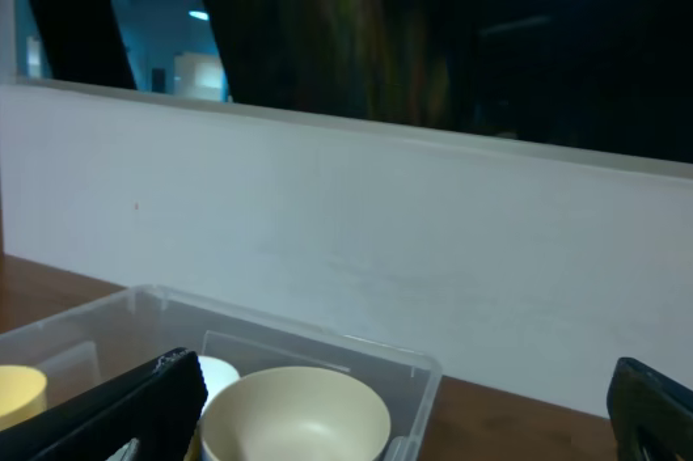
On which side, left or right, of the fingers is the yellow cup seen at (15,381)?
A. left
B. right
A. left
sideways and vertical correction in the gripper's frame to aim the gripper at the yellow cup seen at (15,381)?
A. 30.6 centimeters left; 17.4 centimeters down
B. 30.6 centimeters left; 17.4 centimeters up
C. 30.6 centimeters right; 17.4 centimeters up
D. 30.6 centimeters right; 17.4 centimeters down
A. 30.6 centimeters left; 17.4 centimeters down
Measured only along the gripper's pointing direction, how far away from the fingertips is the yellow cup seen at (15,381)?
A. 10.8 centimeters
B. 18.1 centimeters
B. 18.1 centimeters
